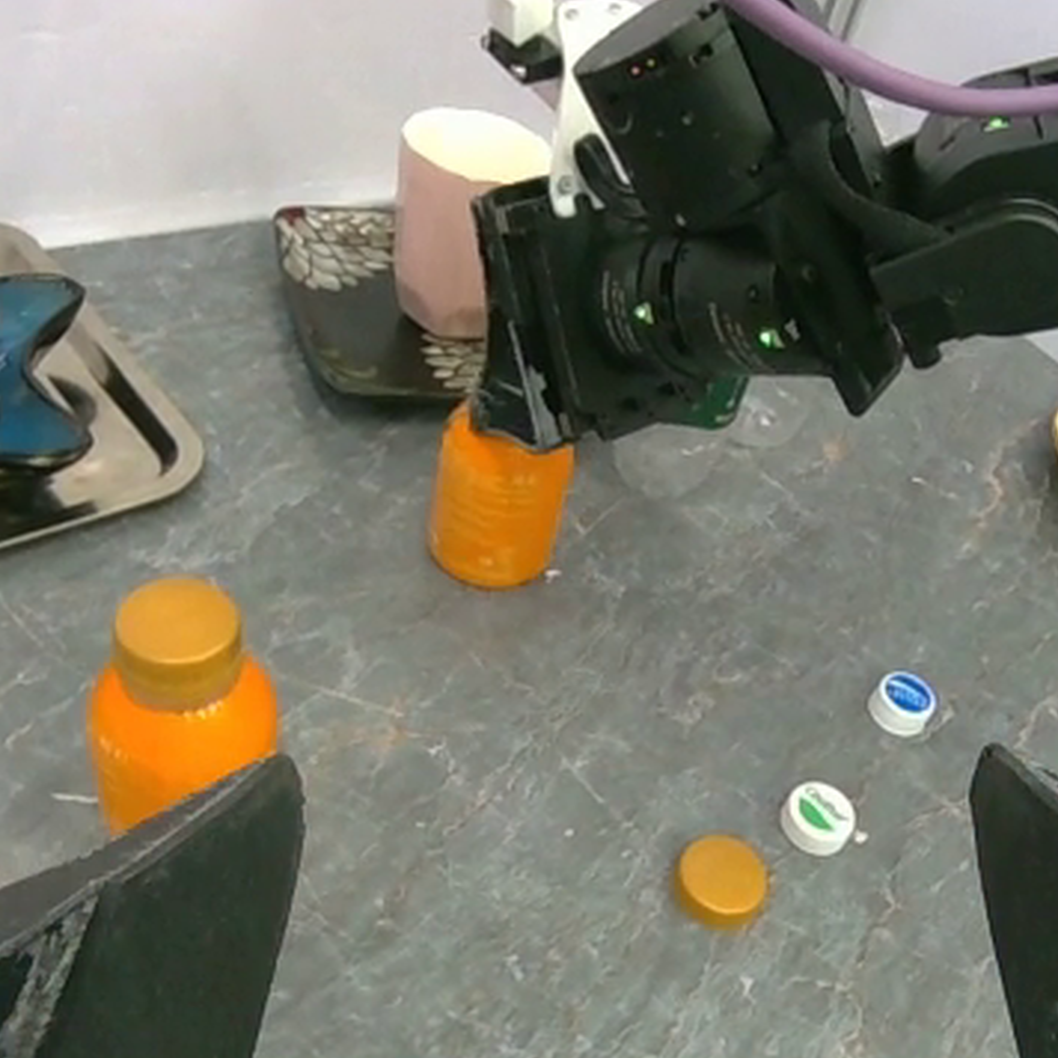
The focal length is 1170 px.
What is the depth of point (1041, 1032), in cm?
12.4
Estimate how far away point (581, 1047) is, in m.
0.438
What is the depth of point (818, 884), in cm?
51.4
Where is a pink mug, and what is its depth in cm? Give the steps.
Position in the image: (459, 153)
Opposite edges: (456, 335), (479, 111)
Size in pixels = sqrt((479 - 456)^2 + (335 - 111)^2) = 225 px
True size ≈ 12.6 cm
Distance = focal length * true size / size in pixels = 1170 * 12.6 / 225 = 65.5 cm
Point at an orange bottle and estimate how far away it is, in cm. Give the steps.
Position in the image: (179, 699)
Opposite edges: (91, 730), (247, 651)
Size in pixels = sqrt((247 - 91)^2 + (730 - 651)^2) = 175 px
True size ≈ 6.0 cm
Distance = focal length * true size / size in pixels = 1170 * 6.0 / 175 = 40.1 cm
